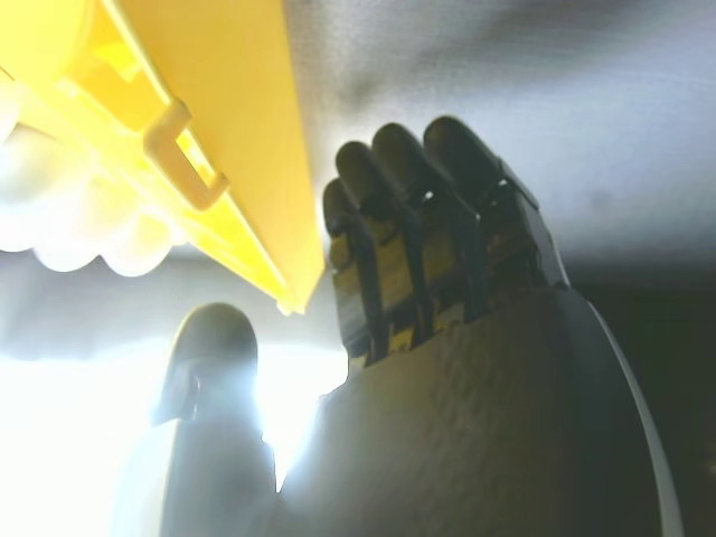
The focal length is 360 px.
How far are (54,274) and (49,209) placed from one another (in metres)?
0.32

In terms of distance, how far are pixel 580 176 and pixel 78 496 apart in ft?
1.75

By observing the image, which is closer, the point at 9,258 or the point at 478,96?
the point at 478,96

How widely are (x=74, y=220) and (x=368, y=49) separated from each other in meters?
0.16

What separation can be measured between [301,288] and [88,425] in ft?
1.11

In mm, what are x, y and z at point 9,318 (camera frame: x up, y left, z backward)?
(-41, 389, -372)

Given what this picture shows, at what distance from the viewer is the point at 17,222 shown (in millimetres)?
145

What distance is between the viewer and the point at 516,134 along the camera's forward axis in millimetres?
173

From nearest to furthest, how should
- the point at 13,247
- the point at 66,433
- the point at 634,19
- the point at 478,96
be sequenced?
the point at 634,19 < the point at 478,96 < the point at 13,247 < the point at 66,433

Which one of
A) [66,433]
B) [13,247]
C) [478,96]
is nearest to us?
[478,96]

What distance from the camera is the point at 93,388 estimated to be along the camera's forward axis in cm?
37.4

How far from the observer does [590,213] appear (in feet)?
0.80

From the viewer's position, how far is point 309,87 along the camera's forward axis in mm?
153

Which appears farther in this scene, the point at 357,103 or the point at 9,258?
the point at 9,258

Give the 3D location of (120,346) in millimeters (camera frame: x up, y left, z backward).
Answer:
(-71, 272, -379)

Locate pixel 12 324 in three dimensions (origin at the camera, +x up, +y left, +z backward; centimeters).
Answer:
(-4.8, 38.5, -37.1)

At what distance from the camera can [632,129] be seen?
0.543 feet

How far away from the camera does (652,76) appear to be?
13.7cm

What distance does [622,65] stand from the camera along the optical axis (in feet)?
0.44

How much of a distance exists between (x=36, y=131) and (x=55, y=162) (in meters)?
0.01

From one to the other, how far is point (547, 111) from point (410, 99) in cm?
6.0

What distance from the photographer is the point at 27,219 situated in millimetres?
146

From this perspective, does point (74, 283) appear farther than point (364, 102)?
Yes
